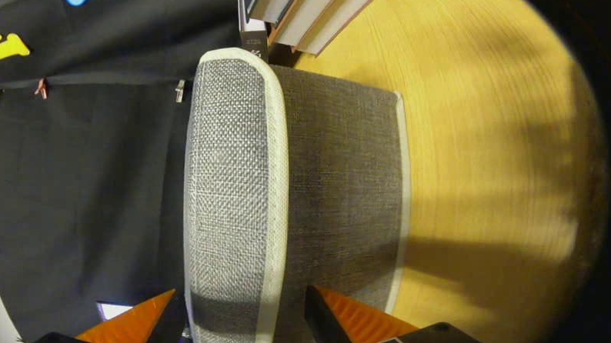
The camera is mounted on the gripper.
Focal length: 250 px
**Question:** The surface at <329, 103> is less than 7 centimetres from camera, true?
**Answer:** no

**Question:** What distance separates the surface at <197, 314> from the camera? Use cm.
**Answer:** 10.4 centimetres

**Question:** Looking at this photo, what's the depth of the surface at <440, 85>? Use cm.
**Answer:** 17.7 centimetres

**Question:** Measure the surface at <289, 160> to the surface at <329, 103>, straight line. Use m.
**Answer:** 0.054 metres

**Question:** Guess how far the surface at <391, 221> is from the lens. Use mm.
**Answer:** 187 millimetres

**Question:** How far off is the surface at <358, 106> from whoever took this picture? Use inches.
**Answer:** 6.8 inches

